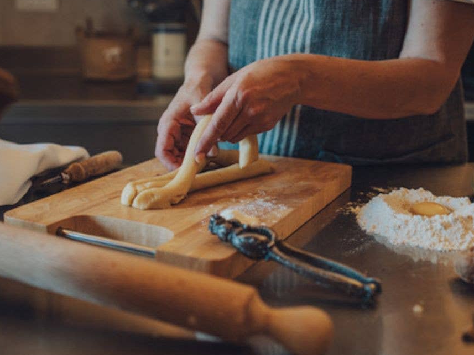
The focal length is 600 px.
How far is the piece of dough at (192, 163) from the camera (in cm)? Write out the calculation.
Endpoints: (122, 190), (258, 143)
Real span ≈ 25.7 cm
Apparent span = √((258 − 122)² + (190 − 143)²) = 144 px
Depth = focal length × real span ÷ apparent span = 600 × 25.7 ÷ 144 = 107.1 cm
